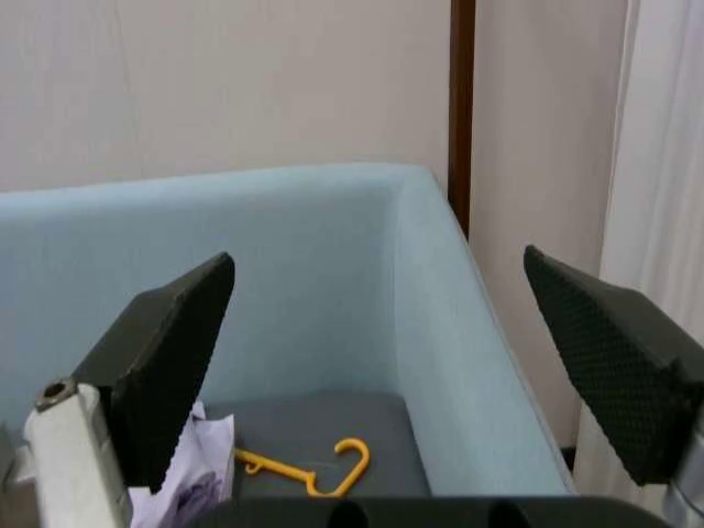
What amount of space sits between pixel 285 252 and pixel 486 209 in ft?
1.600

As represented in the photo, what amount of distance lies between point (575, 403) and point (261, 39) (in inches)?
42.08

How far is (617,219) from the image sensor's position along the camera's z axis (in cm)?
79.8

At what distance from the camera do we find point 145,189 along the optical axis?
2.437 feet

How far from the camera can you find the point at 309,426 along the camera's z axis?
677mm

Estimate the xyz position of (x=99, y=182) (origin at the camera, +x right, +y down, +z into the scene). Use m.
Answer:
(-0.565, -0.144, 0.802)

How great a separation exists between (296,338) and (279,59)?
0.450 metres

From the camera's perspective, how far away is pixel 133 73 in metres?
0.758

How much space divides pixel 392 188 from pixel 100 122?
0.646 metres

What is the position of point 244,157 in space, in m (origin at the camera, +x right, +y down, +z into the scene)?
(-0.234, -0.184, 0.804)

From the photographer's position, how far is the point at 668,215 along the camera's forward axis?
66.6 centimetres

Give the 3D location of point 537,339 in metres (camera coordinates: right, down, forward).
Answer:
(0.500, 0.144, 0.939)

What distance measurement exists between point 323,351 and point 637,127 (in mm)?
757

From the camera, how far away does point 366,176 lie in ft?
2.486

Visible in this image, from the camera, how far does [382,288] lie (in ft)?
2.484

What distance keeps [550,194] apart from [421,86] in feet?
1.231

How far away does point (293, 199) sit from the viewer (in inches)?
28.68

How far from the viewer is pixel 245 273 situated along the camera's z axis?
29.10 inches
